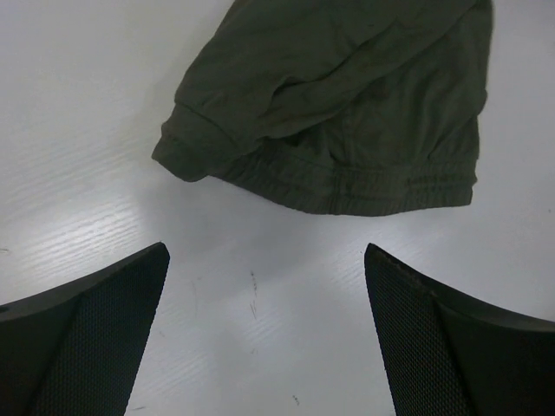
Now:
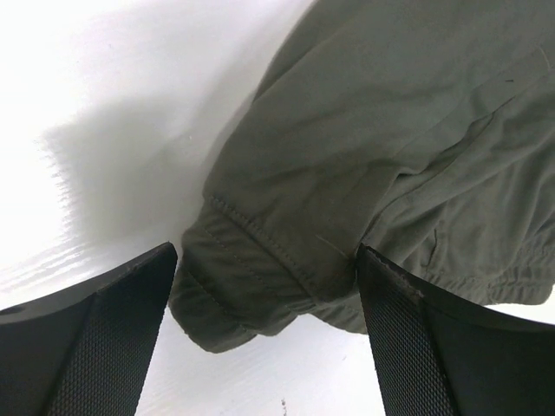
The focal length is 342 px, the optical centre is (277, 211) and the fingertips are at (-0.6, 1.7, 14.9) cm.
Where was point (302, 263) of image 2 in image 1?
[230, 127]
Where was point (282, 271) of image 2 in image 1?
[219, 131]
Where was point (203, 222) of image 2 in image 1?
[175, 115]
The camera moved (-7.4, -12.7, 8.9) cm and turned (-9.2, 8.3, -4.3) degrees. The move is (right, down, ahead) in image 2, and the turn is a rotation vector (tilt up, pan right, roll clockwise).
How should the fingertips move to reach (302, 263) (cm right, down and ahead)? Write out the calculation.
Match in image 1: (230, 127)
Lens distortion: small
Without the rotation = (230, 127) rotated by (9.2, -8.3, 4.3) degrees = (183, 56)
Shift in y = 56 - 263 = -207 px
Pixels from centre = 56 - 211 = -155 px
Depth = (focal length * move down - pixels from centre * move ahead) / shift = (342 * (-12.7) - (-155) * 8.9) / (-207) = (-4343.4 - (-1379.5)) / (-207) = -2963.9 / (-207) = 14.3 cm
Right of the camera = (x - centre x) * depth / focal length = (302 - 277) * 14.3 / 342 = 1.0 cm
Down from the camera = (y - centre y) * depth / focal length = (263 - 211) * 14.3 / 342 = 2.2 cm
Offset = (right, down, depth) - fingertips = (1.0, 2.2, 14.3) - (-0.6, 1.7, 14.9) = (1.6, 0.5, -0.6) cm
Is that point where the fingertips would close? yes
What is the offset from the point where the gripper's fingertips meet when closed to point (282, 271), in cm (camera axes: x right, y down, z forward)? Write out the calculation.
Match in image 1: (219, 131)
Lens distortion: small
Without the rotation = (219, 131) rotated by (9.2, -8.3, 4.3) degrees = (171, 60)
Shift in y = 60 - 271 = -211 px
Pixels from centre = 60 - 211 = -151 px
Depth = (focal length * move down - pixels from centre * move ahead) / shift = (342 * (-12.7) - (-151) * 8.9) / (-211) = (-4343.4 - (-1343.9)) / (-211) = -2999.5 / (-211) = 14.2 cm
Right of the camera = (x - centre x) * depth / focal length = (282 - 277) * 14.2 / 342 = 0.2 cm
Down from the camera = (y - centre y) * depth / focal length = (271 - 211) * 14.2 / 342 = 2.5 cm
Offset = (right, down, depth) - fingertips = (0.2, 2.5, 14.2) - (-0.6, 1.7, 14.9) = (0.8, 0.8, -0.7) cm
Is that point where the fingertips would close? yes
